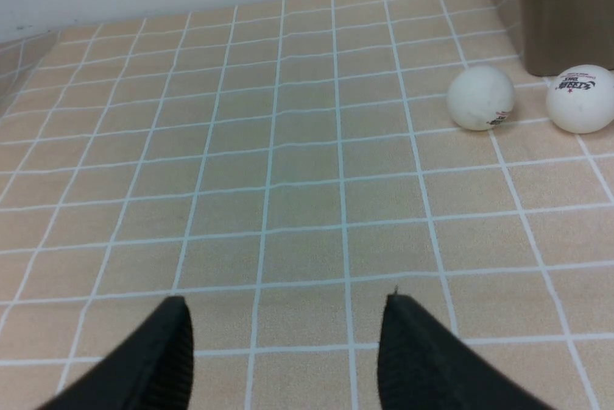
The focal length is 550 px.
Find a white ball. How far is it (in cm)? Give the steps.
Position in the image: (585, 91)
Endpoints: (584, 64), (584, 133)
Size in pixels = 133 - 64 = 69 px
Physical size ~ 4.0 cm
Depth = focal length * physical size / size in pixels = 550 * 4.0 / 69 = 31.9 cm
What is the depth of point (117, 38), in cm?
54.7
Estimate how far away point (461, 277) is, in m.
0.278
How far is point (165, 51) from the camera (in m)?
0.510
